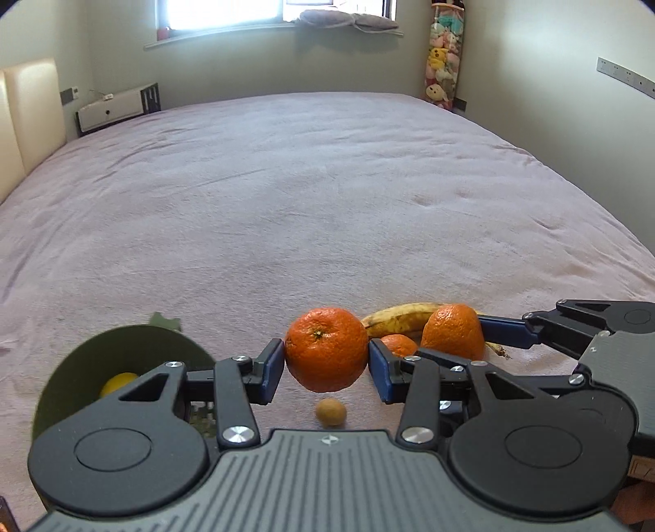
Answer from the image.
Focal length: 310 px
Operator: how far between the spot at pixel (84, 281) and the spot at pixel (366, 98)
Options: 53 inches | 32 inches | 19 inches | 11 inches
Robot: 53 inches
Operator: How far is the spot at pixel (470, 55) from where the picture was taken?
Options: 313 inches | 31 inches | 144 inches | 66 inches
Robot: 66 inches
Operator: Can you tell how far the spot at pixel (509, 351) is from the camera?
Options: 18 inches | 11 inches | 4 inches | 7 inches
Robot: 11 inches
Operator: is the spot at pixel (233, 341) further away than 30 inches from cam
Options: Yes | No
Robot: No
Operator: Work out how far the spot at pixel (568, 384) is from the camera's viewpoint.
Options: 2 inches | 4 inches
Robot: 4 inches
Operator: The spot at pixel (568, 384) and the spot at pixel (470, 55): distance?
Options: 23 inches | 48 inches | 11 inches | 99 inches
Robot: 99 inches
